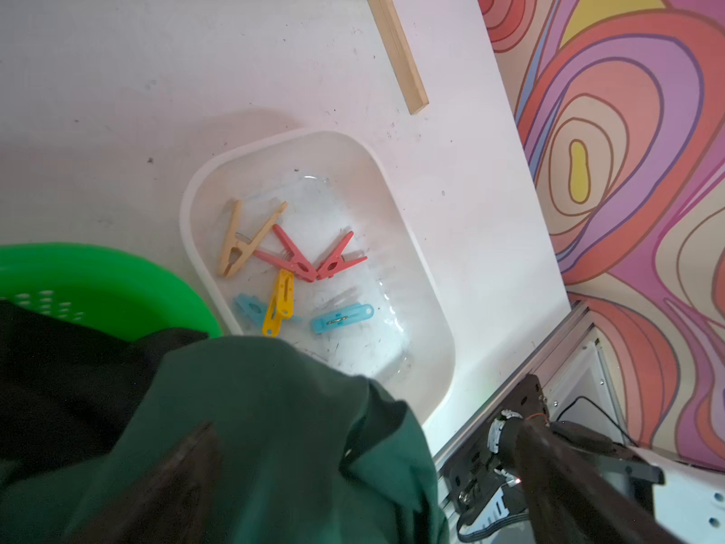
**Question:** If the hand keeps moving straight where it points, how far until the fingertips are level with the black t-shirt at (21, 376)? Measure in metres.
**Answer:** 0.026

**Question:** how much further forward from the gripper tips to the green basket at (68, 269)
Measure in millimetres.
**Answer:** 54

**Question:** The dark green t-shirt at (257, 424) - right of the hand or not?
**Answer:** no

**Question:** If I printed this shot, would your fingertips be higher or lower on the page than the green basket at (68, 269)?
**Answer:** lower

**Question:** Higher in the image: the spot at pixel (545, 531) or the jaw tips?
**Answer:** the jaw tips

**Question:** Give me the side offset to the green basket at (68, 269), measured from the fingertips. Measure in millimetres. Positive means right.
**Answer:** -127

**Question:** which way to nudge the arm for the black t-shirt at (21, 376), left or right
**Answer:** left

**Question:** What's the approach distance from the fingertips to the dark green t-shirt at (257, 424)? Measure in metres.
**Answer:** 0.014

